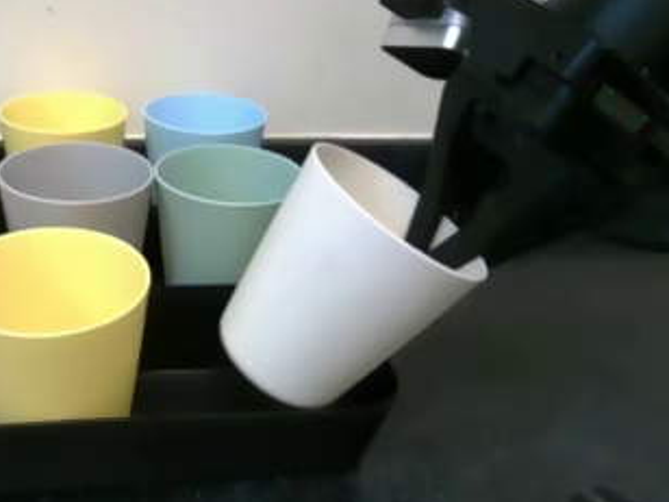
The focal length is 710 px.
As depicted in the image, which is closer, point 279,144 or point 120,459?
point 120,459

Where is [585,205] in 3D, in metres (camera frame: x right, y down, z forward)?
(0.075, -0.013, 0.239)

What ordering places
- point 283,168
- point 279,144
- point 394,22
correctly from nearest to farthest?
point 394,22
point 283,168
point 279,144

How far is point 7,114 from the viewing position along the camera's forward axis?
15.11 inches

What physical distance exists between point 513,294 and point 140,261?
0.905ft

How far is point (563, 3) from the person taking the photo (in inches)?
9.43

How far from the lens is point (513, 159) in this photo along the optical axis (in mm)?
240

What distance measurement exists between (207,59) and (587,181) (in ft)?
0.997

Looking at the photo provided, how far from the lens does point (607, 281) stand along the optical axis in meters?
0.500

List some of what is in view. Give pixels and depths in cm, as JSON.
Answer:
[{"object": "tilted white cup", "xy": [342, 279], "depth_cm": 24.4}, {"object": "tray", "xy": [155, 448], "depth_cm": 25.8}]

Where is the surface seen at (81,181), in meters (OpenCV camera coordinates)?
(-0.128, -0.036, 0.343)

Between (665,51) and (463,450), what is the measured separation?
18.3cm

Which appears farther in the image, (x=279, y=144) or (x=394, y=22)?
(x=279, y=144)

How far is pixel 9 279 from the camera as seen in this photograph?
26.1cm

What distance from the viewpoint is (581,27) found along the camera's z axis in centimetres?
21.2

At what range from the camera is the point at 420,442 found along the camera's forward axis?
0.331 m

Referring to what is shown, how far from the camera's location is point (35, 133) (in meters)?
0.360

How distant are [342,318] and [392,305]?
0.69 inches
